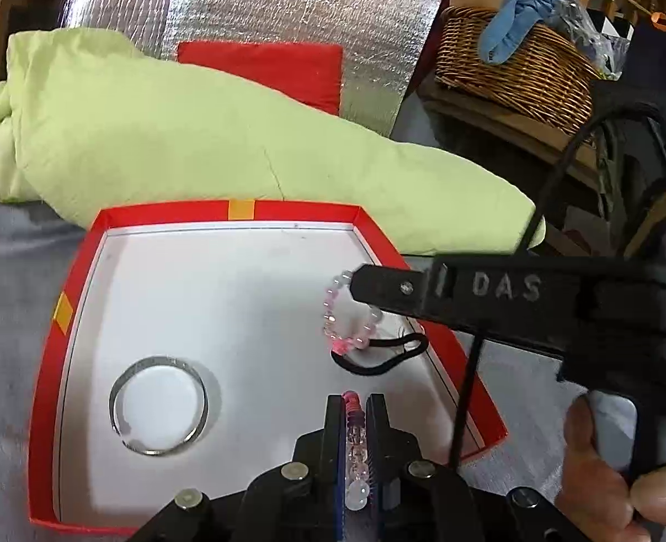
**Question:** What's the distance to the spot at <137, 63> from the camera position?
**Answer:** 10.4 inches

**Question:** Between the spot at <395, 432> and the spot at <310, 357>, which is nearer the lens?
**Answer:** the spot at <395, 432>

**Question:** Tell me which of the spot at <590, 487> and the spot at <534, 76> is more distant from the lens.
**Answer:** the spot at <534, 76>

